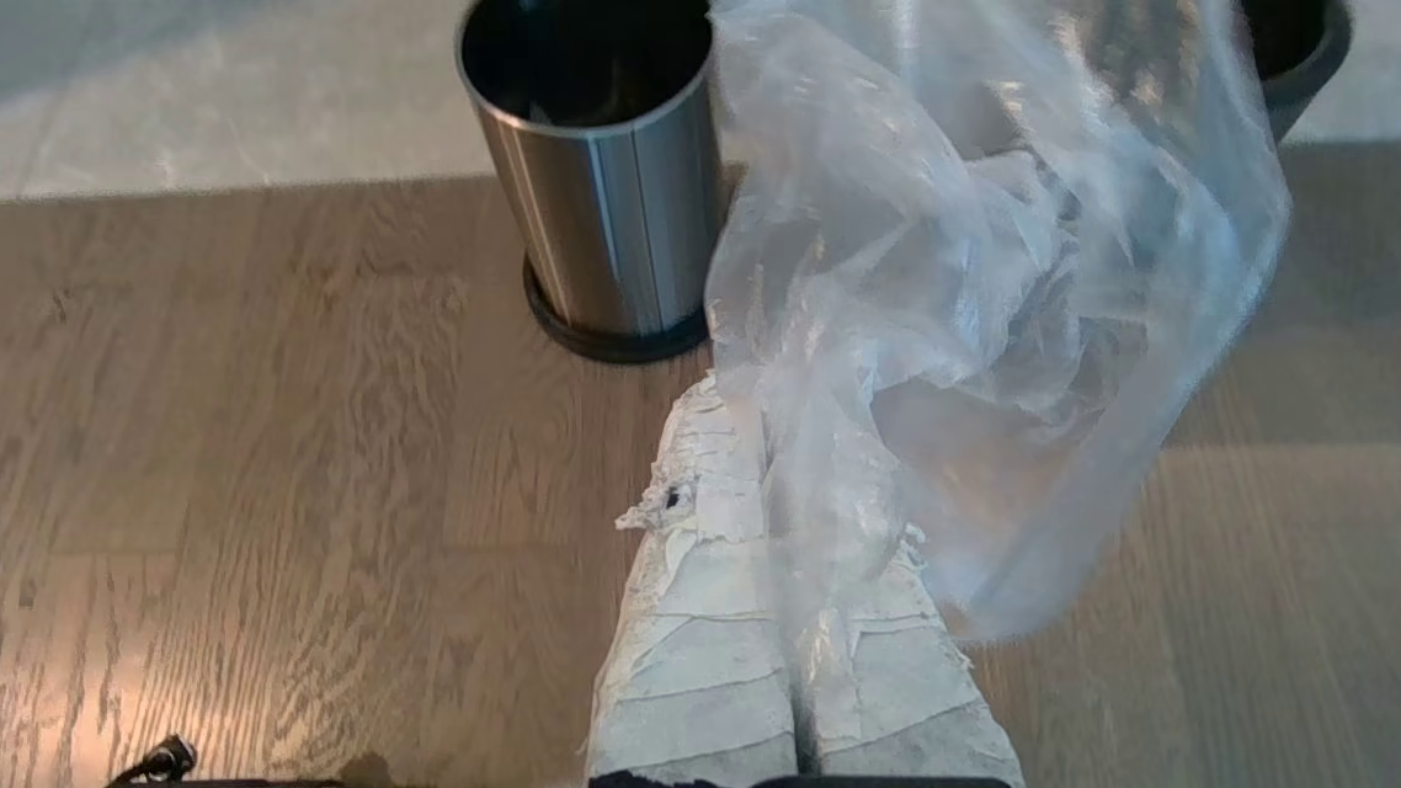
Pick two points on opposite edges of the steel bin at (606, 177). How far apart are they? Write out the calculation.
Real size ≈ 17.4 cm
Edges: (502, 186), (719, 168)
Size in the image = sqrt((719 - 502)^2 + (186 - 168)^2) = 218 px
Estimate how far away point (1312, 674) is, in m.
0.660
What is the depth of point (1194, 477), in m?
0.731
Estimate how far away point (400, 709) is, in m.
0.683
